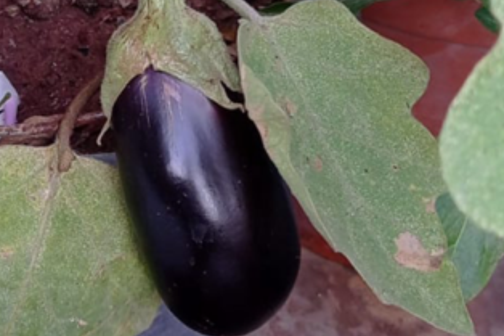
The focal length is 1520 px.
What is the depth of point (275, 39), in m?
0.625
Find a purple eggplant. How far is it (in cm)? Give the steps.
Position in the image: (206, 204)
Endpoints: (148, 69), (257, 327)
Span in the image = sqrt((257 - 148)^2 + (327 - 69)^2) = 280 px
Actual span ≈ 11.5 cm
Distance from the camera = focal length * actual span / span in the image = 1520 * 11.5 / 280 = 62.4 cm
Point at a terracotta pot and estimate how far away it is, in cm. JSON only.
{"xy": [390, 18], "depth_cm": 92.6}
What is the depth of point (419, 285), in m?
0.599
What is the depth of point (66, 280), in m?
0.658
